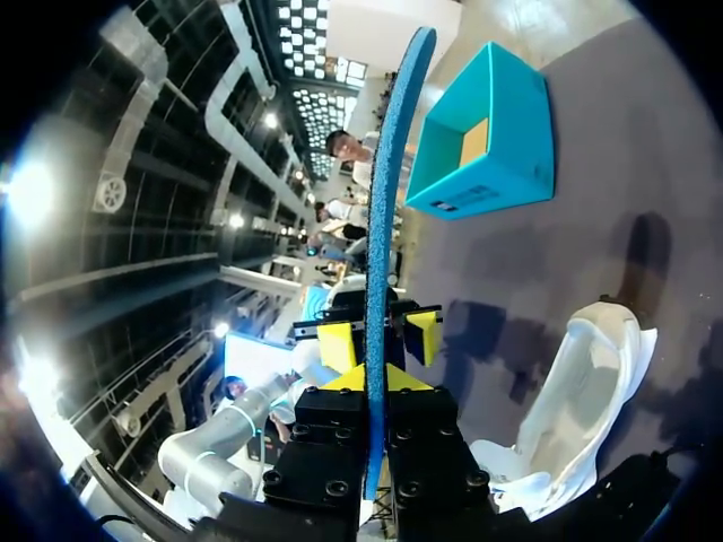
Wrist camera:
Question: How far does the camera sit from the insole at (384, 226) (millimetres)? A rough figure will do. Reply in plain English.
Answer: The insole at (384, 226) appears at a camera distance of 74 millimeters.

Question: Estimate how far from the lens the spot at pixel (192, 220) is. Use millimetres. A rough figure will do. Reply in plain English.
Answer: The spot at pixel (192, 220) has a depth from the camera of 4075 millimeters.

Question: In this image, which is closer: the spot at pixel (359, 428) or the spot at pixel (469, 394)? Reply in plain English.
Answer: Looking at the spot at pixel (359, 428) and the spot at pixel (469, 394), what sits nearer the lens is the spot at pixel (359, 428).

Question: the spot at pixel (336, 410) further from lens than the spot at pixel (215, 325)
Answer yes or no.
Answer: no

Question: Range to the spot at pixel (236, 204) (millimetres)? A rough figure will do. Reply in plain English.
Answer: Along the camera's viewing axis, the spot at pixel (236, 204) is 5487 millimeters out.

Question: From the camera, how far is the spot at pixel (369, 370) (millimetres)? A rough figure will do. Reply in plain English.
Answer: The distance from the camera to the spot at pixel (369, 370) is 85 millimeters.

